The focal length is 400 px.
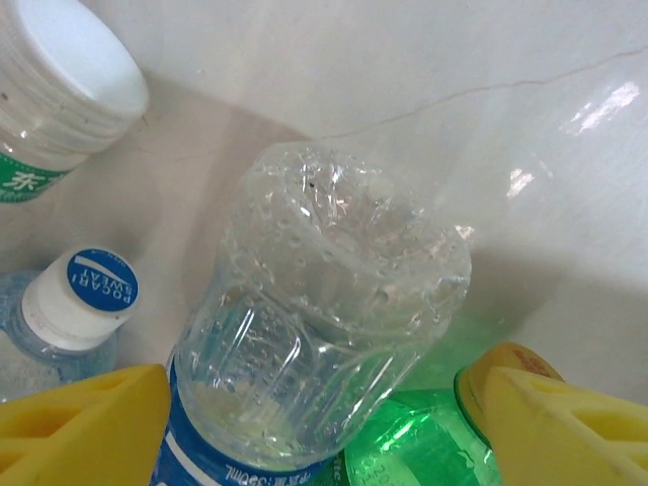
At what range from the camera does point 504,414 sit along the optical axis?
0.279ft

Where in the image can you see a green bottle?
(425, 446)

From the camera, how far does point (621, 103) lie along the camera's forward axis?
0.103 meters

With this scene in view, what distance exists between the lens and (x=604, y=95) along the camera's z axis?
10.3 centimetres

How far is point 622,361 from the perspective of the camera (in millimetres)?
141

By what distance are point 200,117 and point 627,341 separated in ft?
0.532

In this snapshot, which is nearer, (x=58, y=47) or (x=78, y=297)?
(x=58, y=47)

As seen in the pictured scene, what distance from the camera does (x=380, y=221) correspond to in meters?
0.126

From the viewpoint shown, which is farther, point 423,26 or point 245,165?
point 245,165

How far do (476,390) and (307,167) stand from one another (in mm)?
82

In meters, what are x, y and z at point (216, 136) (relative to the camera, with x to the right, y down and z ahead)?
(-0.034, -0.034, 0.128)

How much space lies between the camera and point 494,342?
0.481 ft

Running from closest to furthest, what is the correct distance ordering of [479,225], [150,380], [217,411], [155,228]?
[150,380]
[217,411]
[479,225]
[155,228]

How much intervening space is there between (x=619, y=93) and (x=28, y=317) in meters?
0.181

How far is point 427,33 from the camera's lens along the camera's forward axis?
4.09 inches

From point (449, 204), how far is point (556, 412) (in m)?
0.070

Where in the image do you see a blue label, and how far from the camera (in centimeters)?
(207, 459), 10.8 centimeters

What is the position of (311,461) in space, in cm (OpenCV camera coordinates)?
(-0.3, 6.2, 11.2)

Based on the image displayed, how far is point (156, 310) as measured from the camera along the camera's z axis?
0.170 metres
